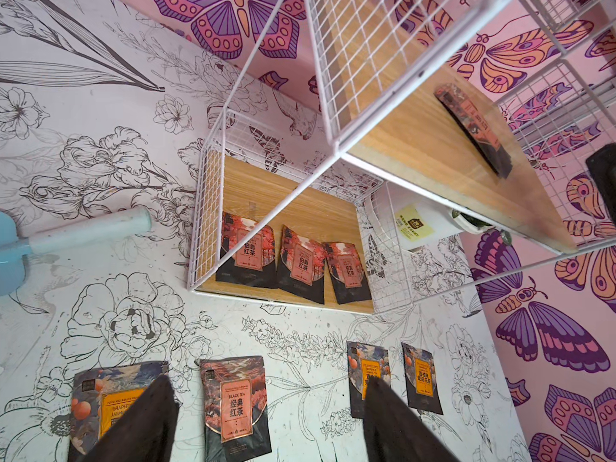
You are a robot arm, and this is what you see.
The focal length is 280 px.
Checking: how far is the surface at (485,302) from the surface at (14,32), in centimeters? 99.2 cm
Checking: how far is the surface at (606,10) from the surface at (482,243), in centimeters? 45.5 cm
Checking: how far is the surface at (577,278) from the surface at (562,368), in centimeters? 17.4 cm
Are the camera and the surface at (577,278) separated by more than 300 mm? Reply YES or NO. YES
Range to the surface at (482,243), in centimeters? 80.0 cm
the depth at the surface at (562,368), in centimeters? 64.9 cm
